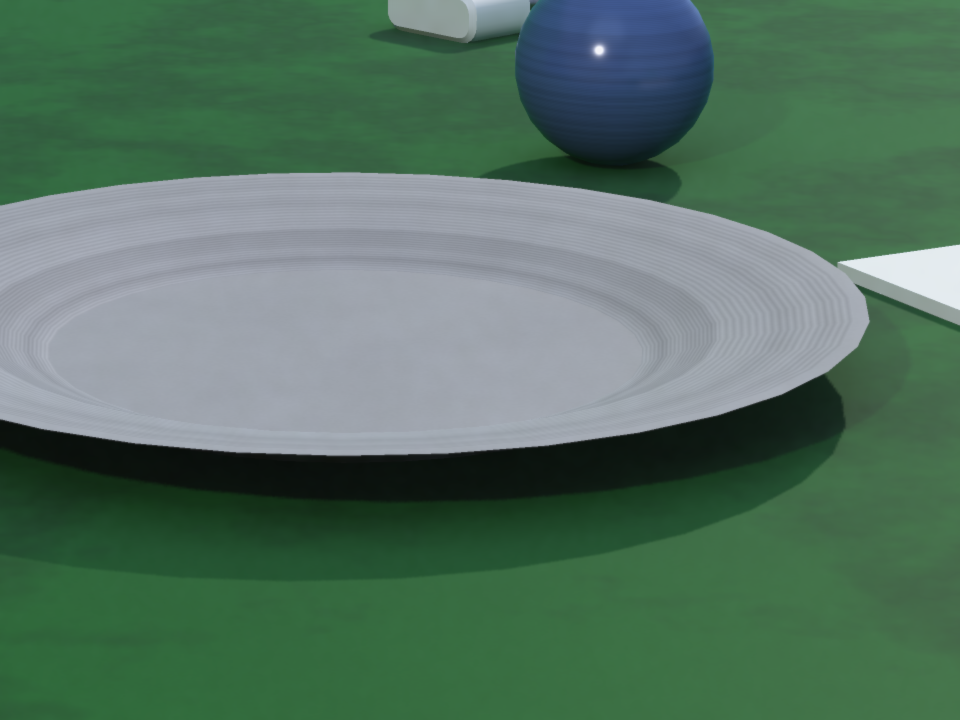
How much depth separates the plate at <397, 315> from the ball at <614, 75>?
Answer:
~12.4 cm
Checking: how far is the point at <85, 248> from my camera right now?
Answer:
~74.4 cm
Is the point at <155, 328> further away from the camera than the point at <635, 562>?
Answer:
Yes
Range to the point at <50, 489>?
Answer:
~62.0 cm
